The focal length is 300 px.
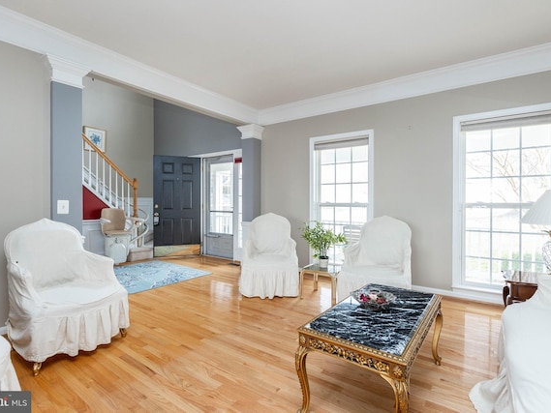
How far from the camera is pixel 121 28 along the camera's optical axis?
273 cm

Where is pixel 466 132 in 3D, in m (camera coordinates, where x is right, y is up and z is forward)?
(2.26, 0.87, 3.55)

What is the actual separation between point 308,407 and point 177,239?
4926 mm

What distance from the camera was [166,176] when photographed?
600 cm

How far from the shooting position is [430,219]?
371 cm

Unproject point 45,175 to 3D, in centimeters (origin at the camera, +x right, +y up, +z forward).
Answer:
(-216, 29, 278)

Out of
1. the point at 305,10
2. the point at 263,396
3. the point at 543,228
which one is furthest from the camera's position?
the point at 543,228

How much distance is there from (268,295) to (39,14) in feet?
11.5

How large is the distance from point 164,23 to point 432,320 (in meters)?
3.20

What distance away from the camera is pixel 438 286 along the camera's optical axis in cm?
369

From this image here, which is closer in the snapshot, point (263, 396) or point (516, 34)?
point (263, 396)

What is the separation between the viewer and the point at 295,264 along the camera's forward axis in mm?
3732

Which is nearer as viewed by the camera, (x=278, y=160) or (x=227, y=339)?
(x=227, y=339)

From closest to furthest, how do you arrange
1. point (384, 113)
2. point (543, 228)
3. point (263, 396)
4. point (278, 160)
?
1. point (263, 396)
2. point (543, 228)
3. point (384, 113)
4. point (278, 160)

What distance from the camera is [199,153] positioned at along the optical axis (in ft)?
20.2

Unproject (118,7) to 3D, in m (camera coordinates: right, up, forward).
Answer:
(-1.28, 1.63, 2.44)

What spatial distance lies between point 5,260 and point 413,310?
333 centimetres

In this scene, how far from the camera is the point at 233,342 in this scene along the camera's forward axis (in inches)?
99.2

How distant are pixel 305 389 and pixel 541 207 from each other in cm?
220

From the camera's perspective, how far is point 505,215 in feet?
11.1

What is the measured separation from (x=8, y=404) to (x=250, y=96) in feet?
13.4

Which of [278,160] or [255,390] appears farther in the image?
[278,160]

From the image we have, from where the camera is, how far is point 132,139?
23.1 ft
